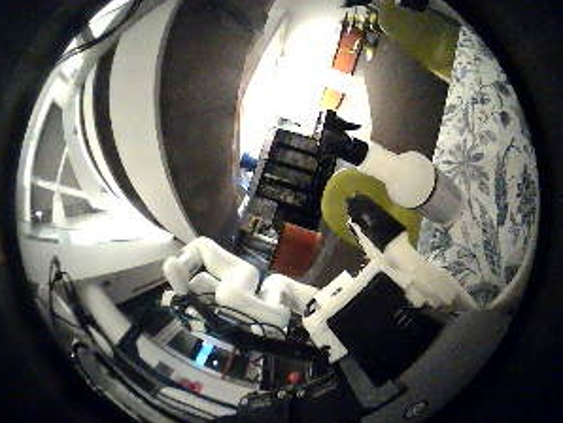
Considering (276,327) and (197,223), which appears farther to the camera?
(197,223)

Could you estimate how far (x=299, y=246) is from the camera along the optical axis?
2.83 meters

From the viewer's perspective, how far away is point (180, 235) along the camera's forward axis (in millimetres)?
2934

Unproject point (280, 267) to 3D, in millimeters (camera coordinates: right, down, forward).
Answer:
(-16, 1196, 2984)

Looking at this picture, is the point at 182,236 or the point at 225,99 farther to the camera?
the point at 182,236

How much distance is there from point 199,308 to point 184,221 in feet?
8.12

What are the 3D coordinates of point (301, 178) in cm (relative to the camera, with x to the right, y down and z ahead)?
(54.2, -89.4, 382.2)

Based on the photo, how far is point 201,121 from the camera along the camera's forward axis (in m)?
1.62

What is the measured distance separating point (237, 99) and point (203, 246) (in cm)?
280.3

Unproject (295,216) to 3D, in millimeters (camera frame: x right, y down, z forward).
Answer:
(396, 135, 4003)

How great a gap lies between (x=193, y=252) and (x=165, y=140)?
1.59 m

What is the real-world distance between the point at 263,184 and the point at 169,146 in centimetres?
275.9

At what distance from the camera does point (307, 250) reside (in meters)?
2.85

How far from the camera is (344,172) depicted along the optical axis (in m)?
0.70

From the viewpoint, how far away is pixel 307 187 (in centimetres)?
384.3

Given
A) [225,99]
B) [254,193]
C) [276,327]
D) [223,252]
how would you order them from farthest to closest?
[254,193]
[225,99]
[223,252]
[276,327]

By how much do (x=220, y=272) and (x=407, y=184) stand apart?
1.474ft

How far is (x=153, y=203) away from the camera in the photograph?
2.10 m

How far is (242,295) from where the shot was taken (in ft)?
0.99

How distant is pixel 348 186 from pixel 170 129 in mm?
1860

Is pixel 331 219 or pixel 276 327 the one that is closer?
pixel 276 327

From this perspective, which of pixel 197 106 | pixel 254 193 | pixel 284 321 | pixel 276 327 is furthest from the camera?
pixel 254 193

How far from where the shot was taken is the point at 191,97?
48.31 inches
